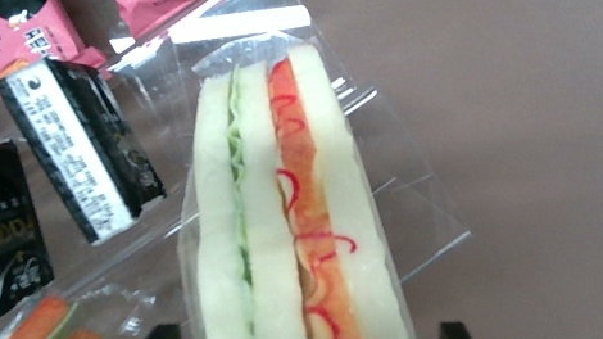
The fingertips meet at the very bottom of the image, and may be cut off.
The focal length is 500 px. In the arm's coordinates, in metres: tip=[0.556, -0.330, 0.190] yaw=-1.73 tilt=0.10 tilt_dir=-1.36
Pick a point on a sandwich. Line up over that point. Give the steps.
Sandwich: pixel (302, 278)
Going straight down, the gripper lands at: (314, 332)
Error right in the image ≈ -0.003 m
Error up in the image ≈ 0.026 m
Image right, in the arm's axes = (cos(yaw), sin(yaw)) = (cos(-1.73), sin(-1.73)) = (-0.159, -0.987)
Image up, in the arm's axes = (-sin(yaw), cos(yaw)) = (0.987, -0.159)
Move = error right * image right + error up * image up = -0.003 * (-0.159, -0.987) + 0.026 * (0.987, -0.159) = (0.026, -0.001) m
Target = tip + move = (0.556, -0.330) + (0.026, -0.001) = (0.582, -0.331) m
Length of the move = sqrt(0.026^2 + (-0.001)^2) = 0.026 m
Already lined up (within 0.02 m)? 0.026 >= 0.02, so no
